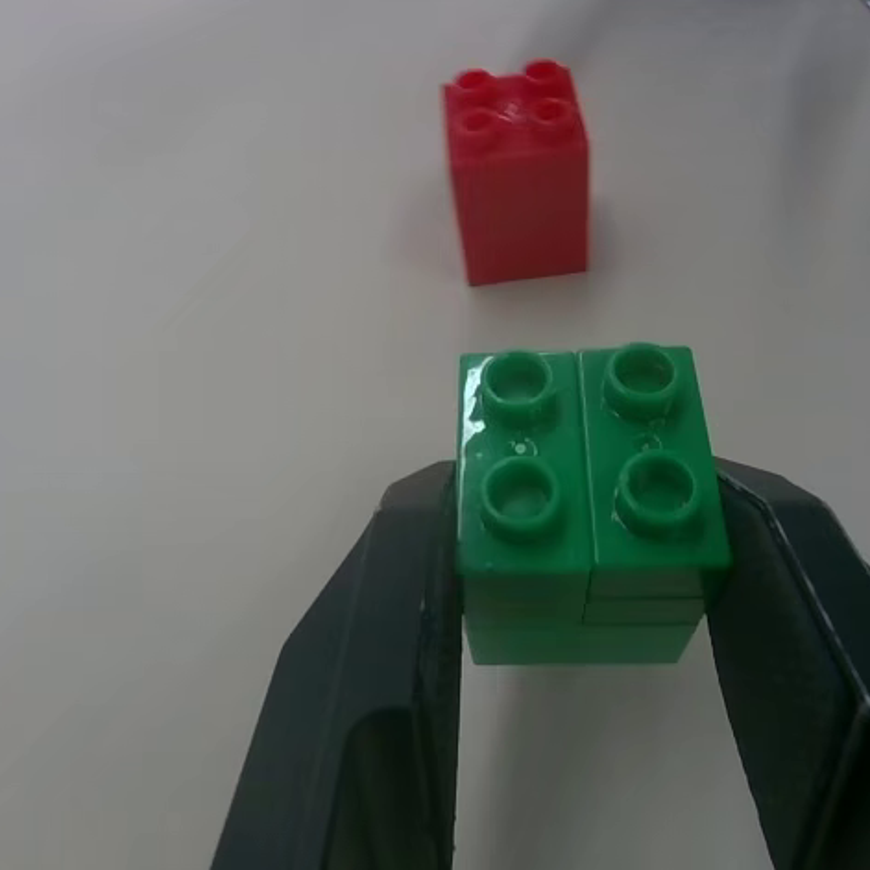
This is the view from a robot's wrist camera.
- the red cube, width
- 1.1 in
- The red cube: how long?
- 1.7 in
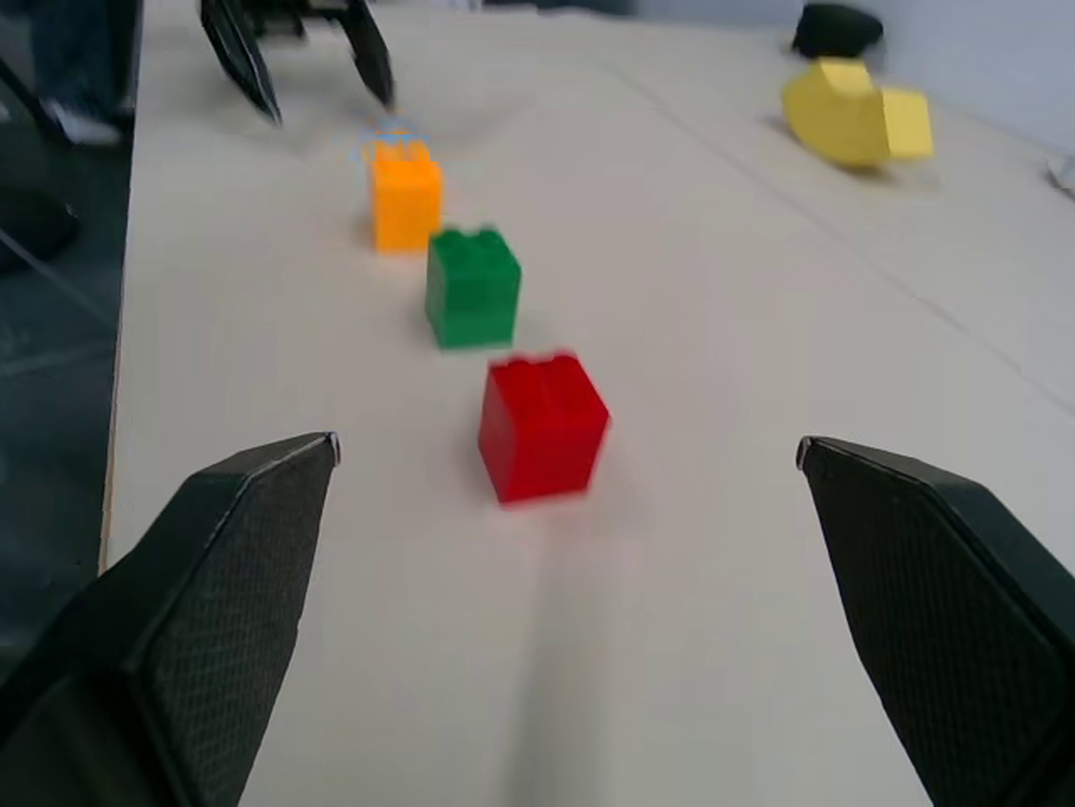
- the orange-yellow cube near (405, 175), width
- 1.2 in
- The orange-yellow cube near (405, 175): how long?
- 2.0 in
